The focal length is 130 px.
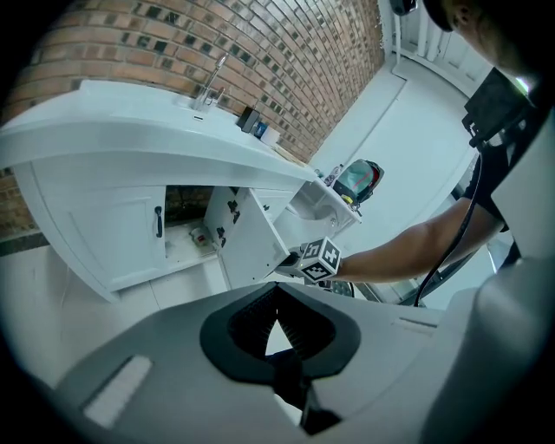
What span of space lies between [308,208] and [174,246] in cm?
118.9

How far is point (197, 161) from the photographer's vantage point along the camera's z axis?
26.0 centimetres

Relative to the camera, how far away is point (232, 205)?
1.758 feet

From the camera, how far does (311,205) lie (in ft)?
4.90

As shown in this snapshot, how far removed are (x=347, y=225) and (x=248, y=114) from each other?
102.5cm

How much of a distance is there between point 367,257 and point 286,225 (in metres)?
0.89

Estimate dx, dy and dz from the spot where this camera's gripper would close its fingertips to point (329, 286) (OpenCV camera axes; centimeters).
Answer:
(14.4, 14.4, 24.3)

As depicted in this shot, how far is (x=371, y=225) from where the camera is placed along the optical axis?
1.29 m

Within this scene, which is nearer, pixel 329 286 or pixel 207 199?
pixel 329 286

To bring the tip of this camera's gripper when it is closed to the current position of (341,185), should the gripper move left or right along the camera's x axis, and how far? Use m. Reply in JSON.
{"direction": "right", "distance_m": 0.544}

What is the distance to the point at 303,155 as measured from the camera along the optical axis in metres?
1.37

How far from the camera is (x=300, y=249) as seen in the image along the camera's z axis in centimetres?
35.4

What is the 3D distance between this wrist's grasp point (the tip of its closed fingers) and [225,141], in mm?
276

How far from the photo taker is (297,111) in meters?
0.84

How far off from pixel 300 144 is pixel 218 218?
1074mm

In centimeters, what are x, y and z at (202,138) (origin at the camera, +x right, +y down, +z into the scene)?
(-13.8, -15.1, 19.7)

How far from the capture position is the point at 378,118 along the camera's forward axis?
1015mm

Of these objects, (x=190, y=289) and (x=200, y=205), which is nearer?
(x=190, y=289)

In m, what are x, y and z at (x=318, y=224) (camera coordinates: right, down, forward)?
(0.351, 0.030, 1.103)

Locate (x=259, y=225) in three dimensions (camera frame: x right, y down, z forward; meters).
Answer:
(-0.058, 0.016, 0.409)

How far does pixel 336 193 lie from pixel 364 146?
0.77m

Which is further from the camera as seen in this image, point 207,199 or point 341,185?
point 341,185

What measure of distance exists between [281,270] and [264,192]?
32.8cm

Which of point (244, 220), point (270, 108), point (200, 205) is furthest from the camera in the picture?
point (200, 205)

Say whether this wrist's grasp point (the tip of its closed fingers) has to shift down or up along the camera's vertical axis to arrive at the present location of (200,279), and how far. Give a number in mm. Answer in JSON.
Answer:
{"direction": "down", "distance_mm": 316}

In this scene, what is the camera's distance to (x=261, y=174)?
44.9 cm

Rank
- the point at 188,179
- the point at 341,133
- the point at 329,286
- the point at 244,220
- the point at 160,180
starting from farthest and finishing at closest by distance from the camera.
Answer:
the point at 341,133, the point at 244,220, the point at 329,286, the point at 188,179, the point at 160,180
